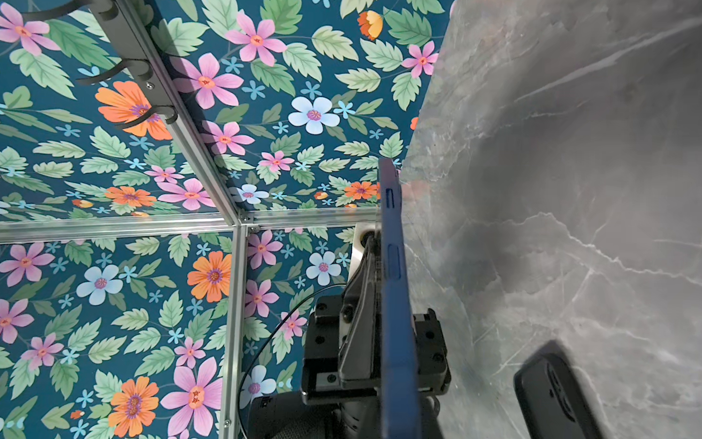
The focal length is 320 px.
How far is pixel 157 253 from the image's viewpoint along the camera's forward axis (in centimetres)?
89.4

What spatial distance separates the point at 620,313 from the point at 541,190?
0.10m

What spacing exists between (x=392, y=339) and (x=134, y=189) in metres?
0.85

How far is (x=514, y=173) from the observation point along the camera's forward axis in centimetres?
27.3

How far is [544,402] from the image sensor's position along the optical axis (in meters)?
0.24

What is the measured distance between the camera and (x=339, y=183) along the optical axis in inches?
31.85

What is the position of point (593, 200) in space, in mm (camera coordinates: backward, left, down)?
(-186, -155, -11)

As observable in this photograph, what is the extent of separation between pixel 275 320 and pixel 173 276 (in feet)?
0.90

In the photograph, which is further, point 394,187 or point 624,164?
point 624,164

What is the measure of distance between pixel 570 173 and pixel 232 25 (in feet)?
1.50

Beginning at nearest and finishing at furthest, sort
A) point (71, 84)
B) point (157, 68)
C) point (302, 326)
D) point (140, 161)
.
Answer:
point (157, 68) < point (71, 84) < point (140, 161) < point (302, 326)

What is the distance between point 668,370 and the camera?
14.1 cm

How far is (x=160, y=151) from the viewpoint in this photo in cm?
67.3

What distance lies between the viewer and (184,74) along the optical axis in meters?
0.53

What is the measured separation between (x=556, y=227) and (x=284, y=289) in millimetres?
743

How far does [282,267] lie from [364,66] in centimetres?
54.7

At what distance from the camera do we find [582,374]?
0.653ft

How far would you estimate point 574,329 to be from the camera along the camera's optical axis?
0.20 meters

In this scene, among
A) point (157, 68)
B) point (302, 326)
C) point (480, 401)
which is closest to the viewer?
point (480, 401)

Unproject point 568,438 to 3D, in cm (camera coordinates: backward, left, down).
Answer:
(-21.3, -16.1, 15.2)

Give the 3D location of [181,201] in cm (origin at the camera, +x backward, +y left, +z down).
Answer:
(-84.3, 39.7, -3.8)

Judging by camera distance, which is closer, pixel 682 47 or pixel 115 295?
pixel 682 47

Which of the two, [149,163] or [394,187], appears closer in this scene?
[394,187]
